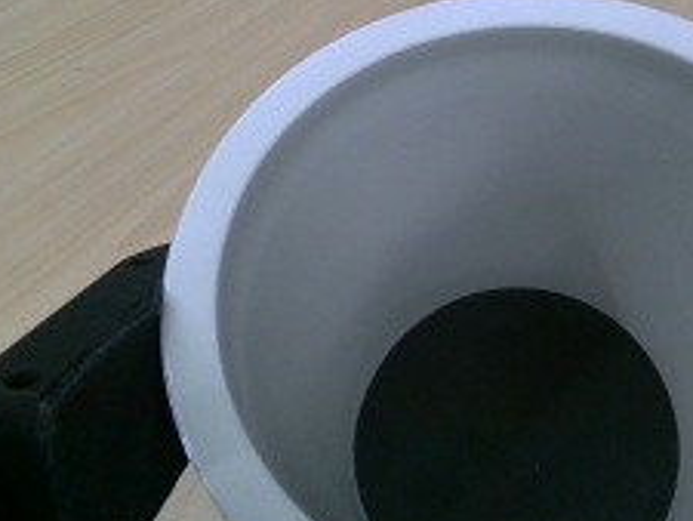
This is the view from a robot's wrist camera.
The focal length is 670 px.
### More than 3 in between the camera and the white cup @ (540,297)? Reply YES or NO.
YES

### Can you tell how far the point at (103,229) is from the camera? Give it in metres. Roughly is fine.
around 0.21 m

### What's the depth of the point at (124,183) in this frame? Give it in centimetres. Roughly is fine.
around 22 cm

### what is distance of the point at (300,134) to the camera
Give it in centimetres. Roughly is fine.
around 9 cm

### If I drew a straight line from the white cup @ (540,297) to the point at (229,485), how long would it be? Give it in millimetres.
around 84 mm

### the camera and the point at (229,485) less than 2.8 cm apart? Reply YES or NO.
NO

